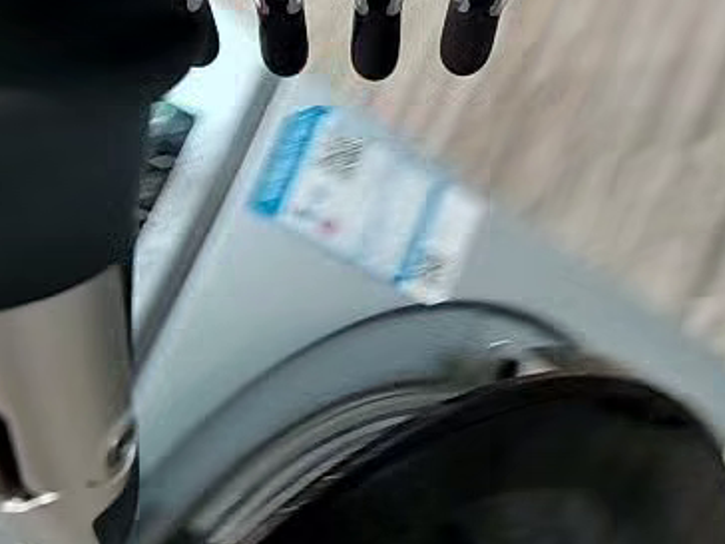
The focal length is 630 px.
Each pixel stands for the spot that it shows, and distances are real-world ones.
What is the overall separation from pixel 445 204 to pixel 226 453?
0.173 metres

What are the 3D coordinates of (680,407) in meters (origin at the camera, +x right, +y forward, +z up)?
(0.175, 0.365, -0.074)

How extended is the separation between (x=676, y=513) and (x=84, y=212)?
415 millimetres

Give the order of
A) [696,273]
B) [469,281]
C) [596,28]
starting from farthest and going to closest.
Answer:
[596,28] > [696,273] > [469,281]

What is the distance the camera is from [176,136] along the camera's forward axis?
0.272m

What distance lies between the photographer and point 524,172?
3.795ft

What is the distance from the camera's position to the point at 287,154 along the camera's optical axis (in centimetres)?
30.1

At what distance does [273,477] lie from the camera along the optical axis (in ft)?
0.982

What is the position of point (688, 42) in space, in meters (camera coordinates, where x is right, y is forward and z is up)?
(0.500, 0.980, 0.354)

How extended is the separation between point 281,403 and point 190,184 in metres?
0.117

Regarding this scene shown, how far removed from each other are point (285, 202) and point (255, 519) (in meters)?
0.143

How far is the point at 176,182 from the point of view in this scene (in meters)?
0.274

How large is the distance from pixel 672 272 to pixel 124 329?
2.915ft

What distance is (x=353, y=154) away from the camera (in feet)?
1.048

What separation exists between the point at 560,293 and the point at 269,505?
226 millimetres

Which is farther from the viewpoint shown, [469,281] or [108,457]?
[469,281]

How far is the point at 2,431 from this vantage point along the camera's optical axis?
0.069 meters

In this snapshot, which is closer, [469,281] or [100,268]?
[100,268]

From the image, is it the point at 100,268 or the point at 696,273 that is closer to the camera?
the point at 100,268

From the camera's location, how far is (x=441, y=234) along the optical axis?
352 millimetres

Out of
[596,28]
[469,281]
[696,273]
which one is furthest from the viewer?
[596,28]

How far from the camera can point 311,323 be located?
1.044ft

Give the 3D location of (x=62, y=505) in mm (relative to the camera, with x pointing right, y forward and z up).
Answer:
(-38, 80, -29)
